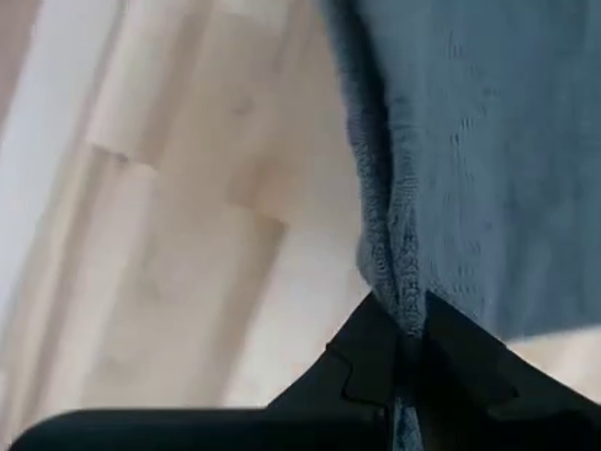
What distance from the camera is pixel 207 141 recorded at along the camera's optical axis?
300 millimetres

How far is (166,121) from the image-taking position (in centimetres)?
29.9

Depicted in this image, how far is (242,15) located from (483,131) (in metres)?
0.161

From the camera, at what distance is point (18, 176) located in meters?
0.305

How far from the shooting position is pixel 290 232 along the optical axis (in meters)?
0.307

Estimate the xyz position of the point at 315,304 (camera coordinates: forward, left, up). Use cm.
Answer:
(31.2, -1.0, -5.2)

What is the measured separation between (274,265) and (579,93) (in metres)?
0.226

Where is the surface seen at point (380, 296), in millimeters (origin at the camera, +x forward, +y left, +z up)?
(94, -16, -14)

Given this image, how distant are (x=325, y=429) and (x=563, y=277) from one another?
1.038 ft

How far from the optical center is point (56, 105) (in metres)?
0.299

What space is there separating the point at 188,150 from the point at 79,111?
66 millimetres

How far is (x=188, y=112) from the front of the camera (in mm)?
298

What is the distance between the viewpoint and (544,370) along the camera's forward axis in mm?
311

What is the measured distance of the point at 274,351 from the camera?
0.317 m

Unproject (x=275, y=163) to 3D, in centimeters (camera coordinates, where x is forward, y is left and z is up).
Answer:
(30.1, 1.4, 3.9)

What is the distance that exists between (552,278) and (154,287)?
0.260 metres

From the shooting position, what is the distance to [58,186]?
0.305 m
